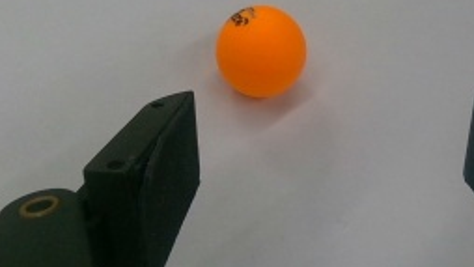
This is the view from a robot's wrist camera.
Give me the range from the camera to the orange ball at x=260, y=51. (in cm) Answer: approx. 16.6 cm
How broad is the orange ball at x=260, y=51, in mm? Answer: approx. 39 mm
